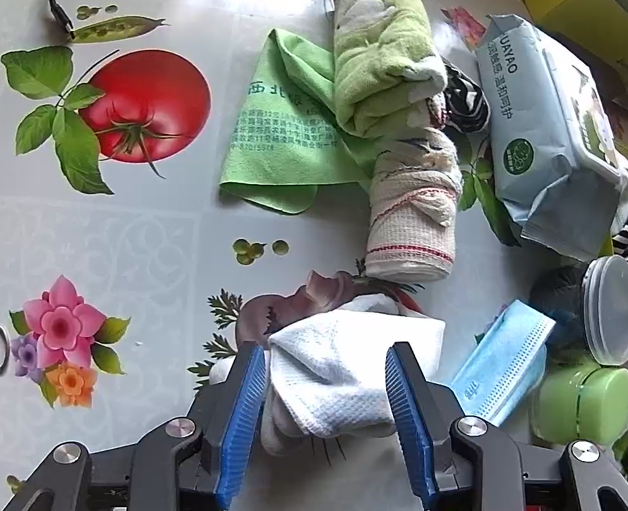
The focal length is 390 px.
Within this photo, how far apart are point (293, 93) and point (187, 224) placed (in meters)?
0.089

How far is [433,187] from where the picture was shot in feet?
0.560

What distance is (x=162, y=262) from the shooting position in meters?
0.165

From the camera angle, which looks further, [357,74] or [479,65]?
[479,65]

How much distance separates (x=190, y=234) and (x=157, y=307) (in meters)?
0.036

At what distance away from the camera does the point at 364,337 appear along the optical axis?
0.481 feet

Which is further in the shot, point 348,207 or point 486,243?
point 486,243

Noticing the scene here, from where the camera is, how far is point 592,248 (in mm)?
231

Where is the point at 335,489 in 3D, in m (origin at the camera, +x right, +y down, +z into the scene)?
(0.010, 0.119, 0.173)

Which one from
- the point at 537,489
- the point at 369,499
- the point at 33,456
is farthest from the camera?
the point at 369,499

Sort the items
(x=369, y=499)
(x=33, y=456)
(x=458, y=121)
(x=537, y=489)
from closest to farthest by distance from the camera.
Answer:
(x=537, y=489), (x=33, y=456), (x=369, y=499), (x=458, y=121)

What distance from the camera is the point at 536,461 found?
67mm

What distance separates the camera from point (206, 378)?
16.3 cm

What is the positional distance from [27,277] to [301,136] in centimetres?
15.0

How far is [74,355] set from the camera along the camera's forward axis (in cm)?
14.5

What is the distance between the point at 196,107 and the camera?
0.181 metres

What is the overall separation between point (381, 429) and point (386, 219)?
0.300ft

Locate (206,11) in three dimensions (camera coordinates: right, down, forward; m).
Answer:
(-0.064, -0.145, 0.192)

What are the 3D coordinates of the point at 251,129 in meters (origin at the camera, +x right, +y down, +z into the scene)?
(-0.031, -0.061, 0.181)

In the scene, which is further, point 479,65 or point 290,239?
point 479,65

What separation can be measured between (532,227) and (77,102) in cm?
26.4

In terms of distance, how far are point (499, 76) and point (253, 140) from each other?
181 millimetres

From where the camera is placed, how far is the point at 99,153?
16.1cm
